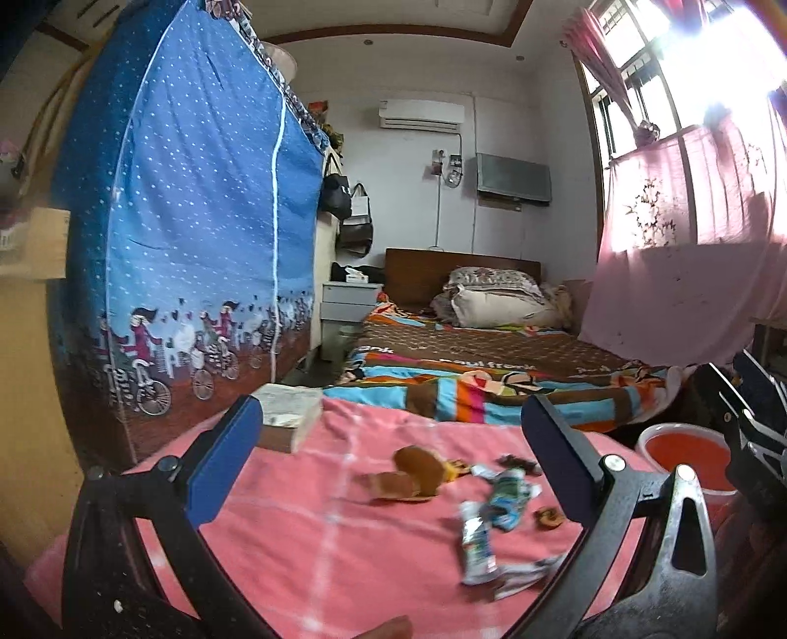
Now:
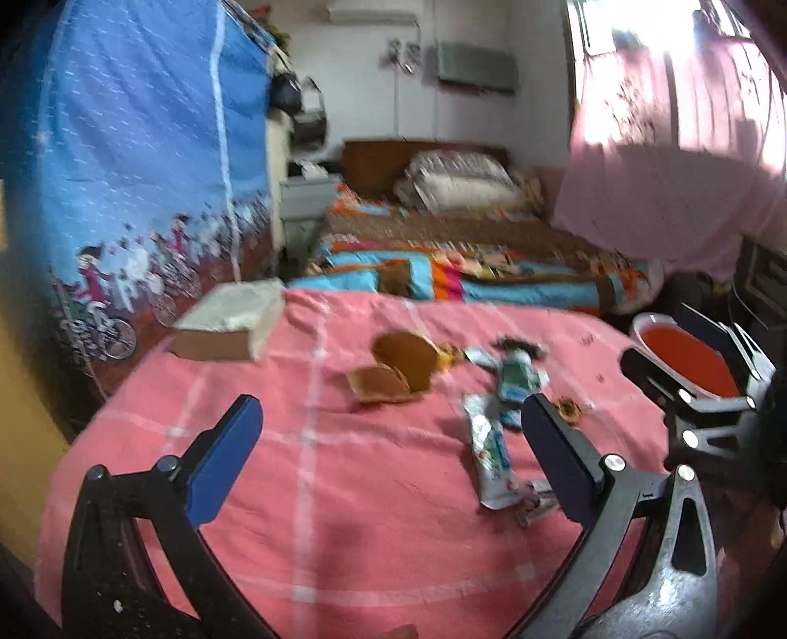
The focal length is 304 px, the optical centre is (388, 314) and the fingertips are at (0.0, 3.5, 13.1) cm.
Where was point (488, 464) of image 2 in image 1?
[472, 552]
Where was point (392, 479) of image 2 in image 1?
[395, 556]
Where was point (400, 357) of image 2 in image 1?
[415, 468]
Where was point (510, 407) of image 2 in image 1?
[500, 512]
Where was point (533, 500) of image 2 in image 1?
[505, 579]
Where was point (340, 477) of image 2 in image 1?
[355, 549]
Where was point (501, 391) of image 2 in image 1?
[493, 499]
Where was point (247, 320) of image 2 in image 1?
[291, 420]
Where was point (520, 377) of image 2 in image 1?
[512, 489]
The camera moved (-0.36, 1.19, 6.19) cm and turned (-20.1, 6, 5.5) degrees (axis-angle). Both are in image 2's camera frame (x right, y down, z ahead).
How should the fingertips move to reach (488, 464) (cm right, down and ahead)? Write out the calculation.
Match in image 1: (472, 552)
Lens distortion: too large to triangulate
Depth by eye ≈ 15.2 cm
Right of the camera ≈ 5.7 cm
Down from the camera ≈ 8.6 cm
From the fingertips = (right, down, depth) − fingertips = (5.7, 8.6, 15.2) − (0.0, 3.5, 13.1) = (5.7, 5.1, 2.1) cm
Between the fingers? no
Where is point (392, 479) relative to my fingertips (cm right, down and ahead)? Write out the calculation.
Match in image 1: (395, 556)
Lens distortion: too large to triangulate
Depth by eye ≈ 15.3 cm
Right of the camera ≈ 0.2 cm
Down from the camera ≈ 9.4 cm
From the fingertips = (right, down, depth) − fingertips = (0.2, 9.4, 15.3) − (0.0, 3.5, 13.1) = (0.2, 5.9, 2.2) cm
Between the fingers? no
